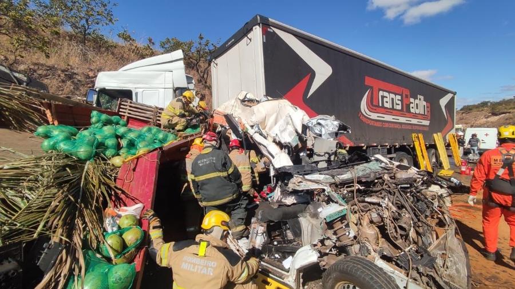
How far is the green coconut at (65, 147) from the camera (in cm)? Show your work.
Endpoints: (56, 146), (74, 146)
Physical span: about 22.3 cm
Apparent span = 74 - 56 = 18 px
Focal length: about 250 px
Depth = focal length * physical span / apparent span = 250 * 22.3 / 18 = 309.7 cm
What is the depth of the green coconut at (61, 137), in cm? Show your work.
Endpoints: (52, 137), (70, 134)
Physical span: about 23.9 cm
Apparent span = sqrt((70 - 52)^2 + (137 - 134)^2) = 18 px
Depth = focal length * physical span / apparent span = 250 * 23.9 / 18 = 331.9 cm
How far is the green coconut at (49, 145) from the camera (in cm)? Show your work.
Endpoints: (40, 144), (55, 144)
Physical span: about 18.9 cm
Apparent span = 55 - 40 = 15 px
Depth = focal length * physical span / apparent span = 250 * 18.9 / 15 = 315.0 cm
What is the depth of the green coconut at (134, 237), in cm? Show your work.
Endpoints: (123, 241), (143, 231)
Physical span: about 22.5 cm
Apparent span = sqrt((143 - 123)^2 + (241 - 231)^2) = 22 px
Depth = focal length * physical span / apparent span = 250 * 22.5 / 22 = 255.7 cm
